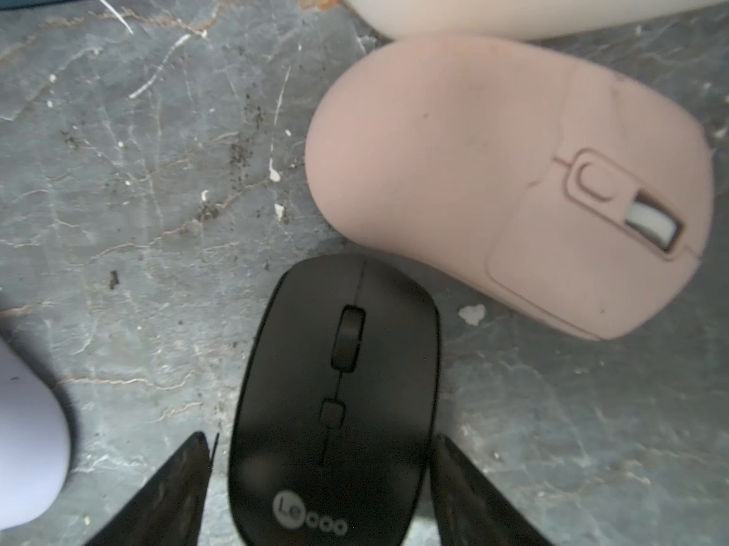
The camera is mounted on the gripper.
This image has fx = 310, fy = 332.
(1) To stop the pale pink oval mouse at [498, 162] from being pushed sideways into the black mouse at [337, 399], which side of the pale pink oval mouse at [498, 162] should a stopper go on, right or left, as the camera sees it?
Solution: left
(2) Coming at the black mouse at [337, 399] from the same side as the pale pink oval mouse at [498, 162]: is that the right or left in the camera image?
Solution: right
